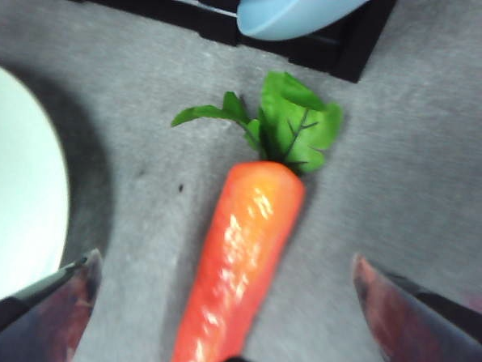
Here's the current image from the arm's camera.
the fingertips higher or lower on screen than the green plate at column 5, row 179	Lower.
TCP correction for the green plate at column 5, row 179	Left: 0.13 m, up: 0.00 m.
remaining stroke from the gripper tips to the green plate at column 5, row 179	0.08 m.
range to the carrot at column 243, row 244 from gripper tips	0.03 m.
